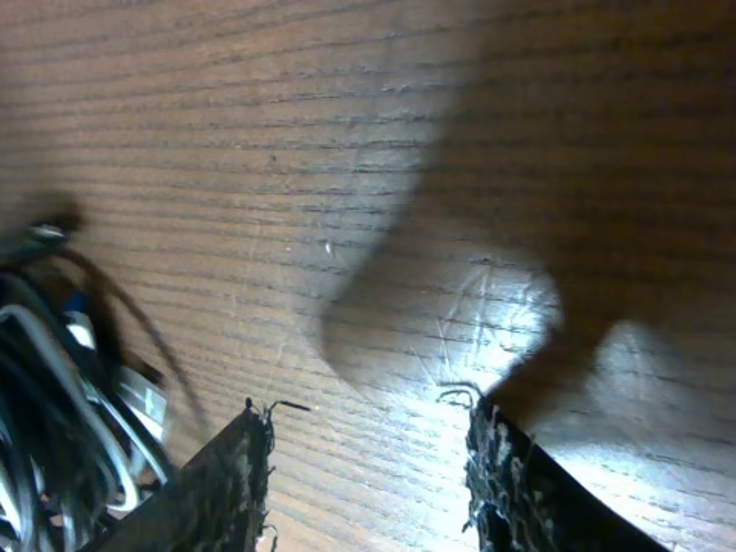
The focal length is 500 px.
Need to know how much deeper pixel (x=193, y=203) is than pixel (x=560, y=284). 2.7 cm
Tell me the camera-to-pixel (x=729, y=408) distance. 7.2 cm
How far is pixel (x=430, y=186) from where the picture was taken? 7.7 cm
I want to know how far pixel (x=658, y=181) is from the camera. 6.3 cm
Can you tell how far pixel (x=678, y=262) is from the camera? 6.6 cm
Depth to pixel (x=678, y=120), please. 5.9 cm
